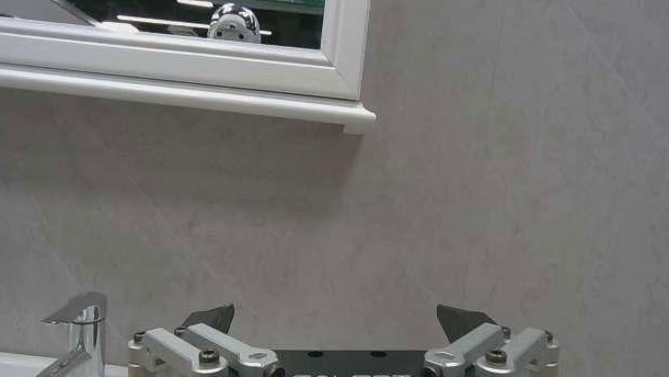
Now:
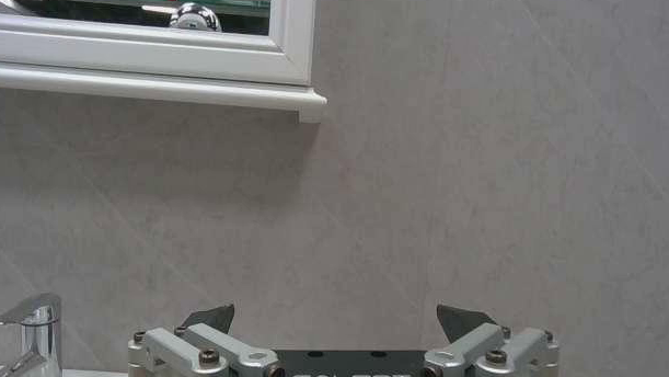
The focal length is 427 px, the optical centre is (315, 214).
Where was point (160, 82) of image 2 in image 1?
[211, 93]
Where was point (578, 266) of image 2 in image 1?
[622, 290]
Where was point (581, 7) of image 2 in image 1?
[641, 22]
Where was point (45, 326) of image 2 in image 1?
[91, 324]
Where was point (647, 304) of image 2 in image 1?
out of view
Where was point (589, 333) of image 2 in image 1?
[630, 358]
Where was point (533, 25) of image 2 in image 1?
[588, 41]
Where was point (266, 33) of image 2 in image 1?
[318, 47]
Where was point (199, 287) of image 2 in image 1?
[237, 292]
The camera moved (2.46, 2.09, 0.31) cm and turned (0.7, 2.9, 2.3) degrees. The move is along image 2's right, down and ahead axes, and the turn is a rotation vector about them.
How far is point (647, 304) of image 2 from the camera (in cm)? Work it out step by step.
Match in image 1: out of view, so can't triangulate
Depth ~ 59.4 cm
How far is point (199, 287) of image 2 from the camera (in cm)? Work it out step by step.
Match in image 1: (237, 292)
Lens distortion: small
Corrected for the turn = (237, 292) rotated by (-0.7, -2.9, -2.3) degrees = (218, 302)
Shift in x = 218 - 199 = 19 px
Pixels from centre = 218 - 315 = -97 px
Depth = (focal length * move right - pixels from centre * move ahead) / shift = (427 * 2.46 - (-97) * 0.31) / 19 = (1050.42 - (-30.07)) / 19 = 1080.49 / 19 = 56.9 cm
